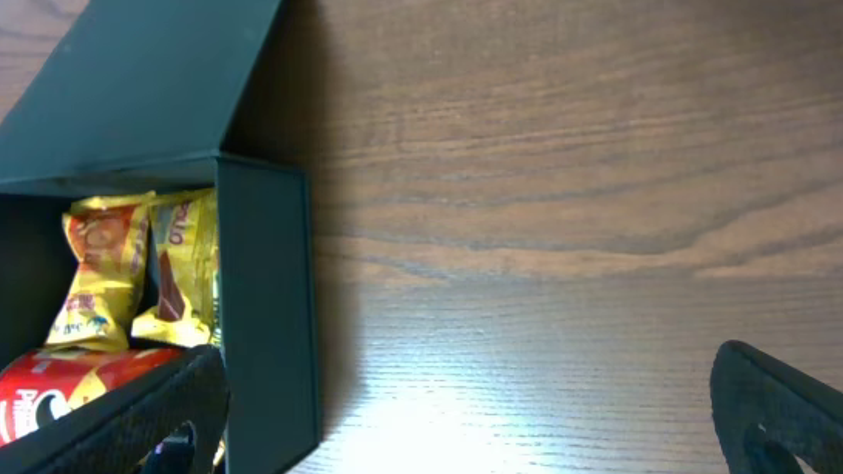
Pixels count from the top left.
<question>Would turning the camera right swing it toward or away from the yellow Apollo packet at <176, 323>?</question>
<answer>away from</answer>
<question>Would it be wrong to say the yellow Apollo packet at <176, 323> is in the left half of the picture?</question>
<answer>no</answer>
